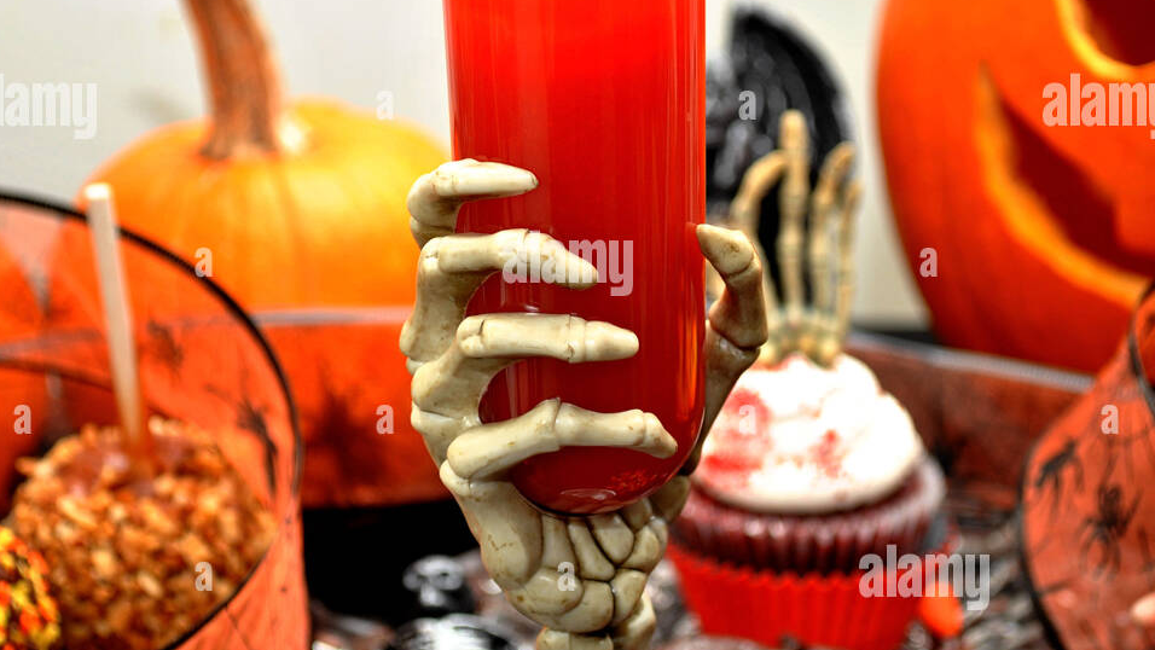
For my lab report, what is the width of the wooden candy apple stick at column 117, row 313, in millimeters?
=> 7 mm.
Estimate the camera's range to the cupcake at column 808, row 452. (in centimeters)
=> 64.5 cm.
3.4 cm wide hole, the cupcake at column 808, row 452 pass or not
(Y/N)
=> N.
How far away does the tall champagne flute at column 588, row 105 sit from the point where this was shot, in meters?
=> 0.446 m.
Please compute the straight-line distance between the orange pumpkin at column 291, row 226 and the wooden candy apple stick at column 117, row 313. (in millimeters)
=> 178 mm.
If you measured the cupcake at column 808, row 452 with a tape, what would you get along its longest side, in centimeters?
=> 15.0 cm.
